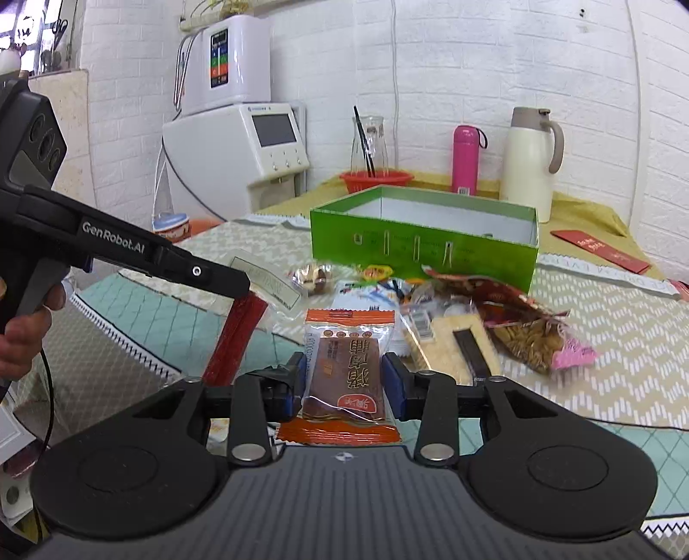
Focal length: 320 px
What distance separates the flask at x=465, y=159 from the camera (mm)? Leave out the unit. 679
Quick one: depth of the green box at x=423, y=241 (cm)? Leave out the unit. 33.6
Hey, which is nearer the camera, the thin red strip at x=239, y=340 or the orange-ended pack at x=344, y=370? orange-ended pack
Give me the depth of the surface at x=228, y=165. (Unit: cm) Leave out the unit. 80.4
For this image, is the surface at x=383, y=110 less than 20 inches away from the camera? No.
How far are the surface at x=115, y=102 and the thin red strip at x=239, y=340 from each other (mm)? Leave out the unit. 1088
